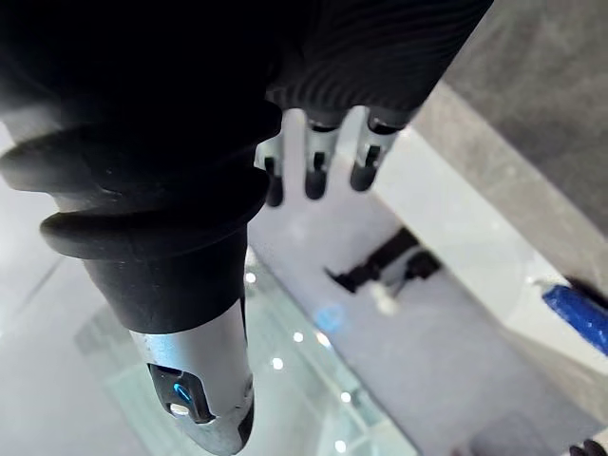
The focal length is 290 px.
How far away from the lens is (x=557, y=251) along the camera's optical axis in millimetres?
216

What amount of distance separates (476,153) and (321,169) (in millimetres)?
135

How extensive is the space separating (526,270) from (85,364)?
40.62 inches

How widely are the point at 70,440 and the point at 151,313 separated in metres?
1.06

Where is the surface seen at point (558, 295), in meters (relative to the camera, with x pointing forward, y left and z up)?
(0.238, -0.218, -0.047)

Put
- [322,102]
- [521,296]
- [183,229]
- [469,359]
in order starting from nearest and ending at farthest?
[183,229] → [322,102] → [521,296] → [469,359]

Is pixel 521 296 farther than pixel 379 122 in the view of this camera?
Yes

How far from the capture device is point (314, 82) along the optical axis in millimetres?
84

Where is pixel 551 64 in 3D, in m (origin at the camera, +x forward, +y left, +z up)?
(0.175, -0.158, 0.109)

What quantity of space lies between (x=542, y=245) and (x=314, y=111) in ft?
0.76

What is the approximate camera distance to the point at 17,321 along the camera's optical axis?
2.658 ft

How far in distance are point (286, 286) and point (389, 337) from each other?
25.8cm

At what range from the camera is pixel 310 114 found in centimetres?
10.6

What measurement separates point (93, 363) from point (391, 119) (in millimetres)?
961

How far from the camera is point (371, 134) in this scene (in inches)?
5.09

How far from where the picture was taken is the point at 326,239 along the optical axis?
671 millimetres

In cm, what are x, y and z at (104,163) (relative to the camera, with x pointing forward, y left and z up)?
(4.9, 3.3, 1.3)

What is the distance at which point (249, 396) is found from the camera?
0.345ft

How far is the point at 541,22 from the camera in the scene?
0.575 feet

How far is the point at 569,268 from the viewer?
22.0cm

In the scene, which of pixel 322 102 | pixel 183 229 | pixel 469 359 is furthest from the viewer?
pixel 469 359

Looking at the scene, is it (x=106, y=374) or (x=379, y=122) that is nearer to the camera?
(x=379, y=122)

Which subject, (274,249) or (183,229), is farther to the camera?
(274,249)
